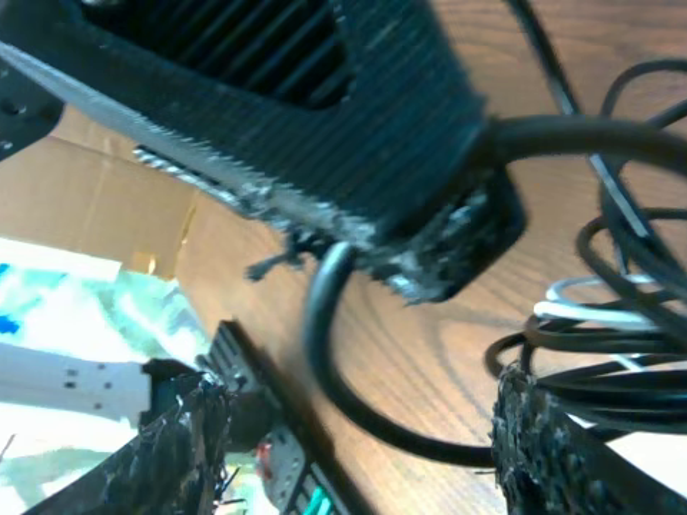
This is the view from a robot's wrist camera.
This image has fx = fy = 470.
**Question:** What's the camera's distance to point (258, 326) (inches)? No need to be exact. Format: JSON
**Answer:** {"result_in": 24}

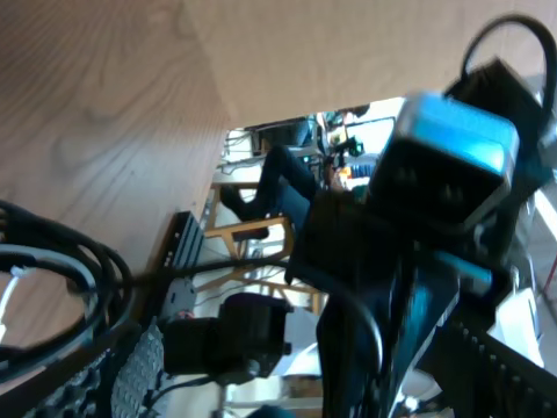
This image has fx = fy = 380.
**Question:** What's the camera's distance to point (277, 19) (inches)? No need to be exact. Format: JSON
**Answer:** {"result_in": 28}

